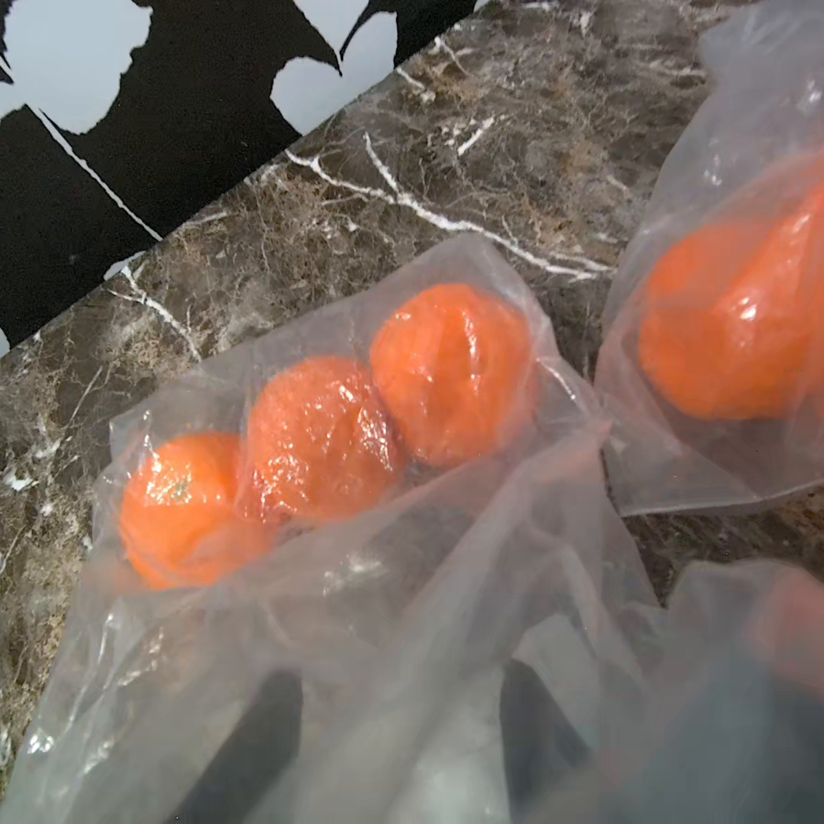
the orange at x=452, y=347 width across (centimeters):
5.9
